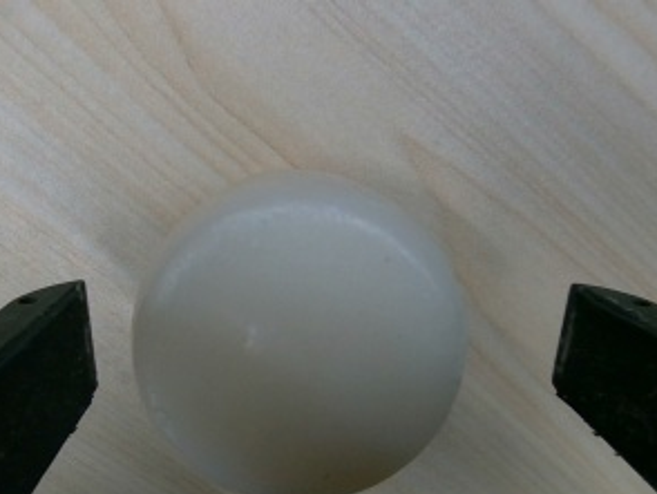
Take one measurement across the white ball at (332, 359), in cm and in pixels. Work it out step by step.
Physical span ≈ 6.4 cm
Edges: (159, 260), (440, 421)
Apparent span = √((440 − 159)² + (421 − 260)²) = 324 px
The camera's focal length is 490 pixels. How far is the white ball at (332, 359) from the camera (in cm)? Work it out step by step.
Depth = focal length × physical span ÷ apparent span = 490 × 6.4 ÷ 324 = 9.7 cm
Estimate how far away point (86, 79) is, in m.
0.110
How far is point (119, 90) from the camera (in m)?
0.111
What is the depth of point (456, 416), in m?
0.132
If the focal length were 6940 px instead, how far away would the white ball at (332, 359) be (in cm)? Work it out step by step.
Depth = focal length × physical span ÷ apparent span = 6940 × 6.4 ÷ 324 = 137.1 cm
